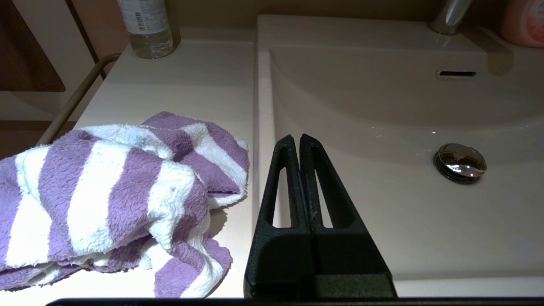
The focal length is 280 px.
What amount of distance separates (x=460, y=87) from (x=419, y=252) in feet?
0.963

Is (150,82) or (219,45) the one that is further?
(219,45)

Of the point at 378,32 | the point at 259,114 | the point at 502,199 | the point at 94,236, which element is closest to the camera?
the point at 94,236

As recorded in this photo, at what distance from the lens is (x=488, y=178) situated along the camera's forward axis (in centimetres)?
37.9

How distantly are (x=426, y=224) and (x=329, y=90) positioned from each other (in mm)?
231

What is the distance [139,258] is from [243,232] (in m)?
0.084

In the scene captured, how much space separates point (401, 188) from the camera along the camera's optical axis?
13.94 inches

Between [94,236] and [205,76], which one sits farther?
[205,76]

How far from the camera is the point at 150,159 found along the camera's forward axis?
0.671 ft

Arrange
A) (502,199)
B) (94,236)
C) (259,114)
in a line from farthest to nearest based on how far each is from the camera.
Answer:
1. (502,199)
2. (259,114)
3. (94,236)

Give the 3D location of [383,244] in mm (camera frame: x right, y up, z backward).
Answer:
(118, -93, -294)

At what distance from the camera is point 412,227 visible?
0.313 meters

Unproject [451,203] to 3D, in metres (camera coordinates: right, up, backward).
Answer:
(0.224, -0.058, -0.344)

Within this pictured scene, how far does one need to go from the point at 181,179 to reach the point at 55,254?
97mm

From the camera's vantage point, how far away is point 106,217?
0.174 metres

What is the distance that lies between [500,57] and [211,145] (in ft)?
1.460

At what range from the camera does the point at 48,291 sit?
0.205 meters

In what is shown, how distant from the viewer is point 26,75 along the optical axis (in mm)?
517

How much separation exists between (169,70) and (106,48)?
0.621 ft

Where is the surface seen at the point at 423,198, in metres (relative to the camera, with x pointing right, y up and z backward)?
(0.190, -0.052, -0.347)

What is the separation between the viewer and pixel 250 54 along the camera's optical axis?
47.4cm

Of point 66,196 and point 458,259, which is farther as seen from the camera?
point 458,259

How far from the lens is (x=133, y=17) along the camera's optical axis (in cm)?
39.6
